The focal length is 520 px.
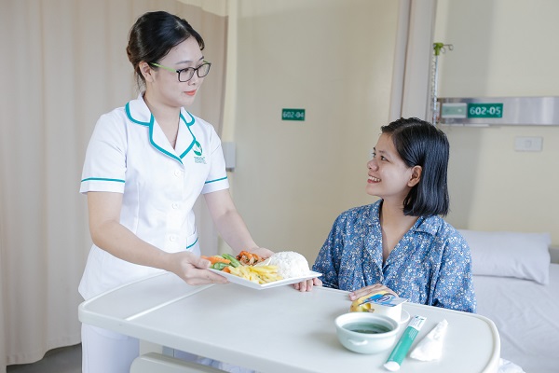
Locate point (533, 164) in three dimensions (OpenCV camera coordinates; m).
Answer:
(1.44, -0.12, 2.94)

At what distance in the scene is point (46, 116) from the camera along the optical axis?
2.73 meters

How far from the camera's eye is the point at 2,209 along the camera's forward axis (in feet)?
8.45

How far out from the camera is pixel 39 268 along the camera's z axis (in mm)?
2750

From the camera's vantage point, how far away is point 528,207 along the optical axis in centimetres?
297

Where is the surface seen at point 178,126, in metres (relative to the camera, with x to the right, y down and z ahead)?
(-0.32, -0.19, 1.67)

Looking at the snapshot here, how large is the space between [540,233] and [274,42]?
2.22m

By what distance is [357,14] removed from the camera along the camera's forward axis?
345 cm

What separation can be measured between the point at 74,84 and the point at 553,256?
280cm

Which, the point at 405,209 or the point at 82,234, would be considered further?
the point at 82,234

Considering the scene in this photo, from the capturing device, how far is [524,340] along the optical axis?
2141 millimetres

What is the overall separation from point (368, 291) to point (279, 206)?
266 centimetres

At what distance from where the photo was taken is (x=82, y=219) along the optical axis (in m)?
2.95

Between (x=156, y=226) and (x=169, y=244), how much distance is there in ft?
0.24

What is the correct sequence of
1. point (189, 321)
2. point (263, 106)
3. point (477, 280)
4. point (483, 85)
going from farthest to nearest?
point (263, 106) → point (483, 85) → point (477, 280) → point (189, 321)

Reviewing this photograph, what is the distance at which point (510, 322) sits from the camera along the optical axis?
2227 millimetres

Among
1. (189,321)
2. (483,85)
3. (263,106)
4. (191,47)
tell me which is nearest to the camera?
(189,321)

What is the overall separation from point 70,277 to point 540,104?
278cm

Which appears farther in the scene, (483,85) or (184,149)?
(483,85)

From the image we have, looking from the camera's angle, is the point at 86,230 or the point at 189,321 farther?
the point at 86,230

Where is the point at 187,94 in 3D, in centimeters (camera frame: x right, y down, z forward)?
(-28, -28, 157)

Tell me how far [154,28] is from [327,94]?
2.23m

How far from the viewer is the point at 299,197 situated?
3842mm
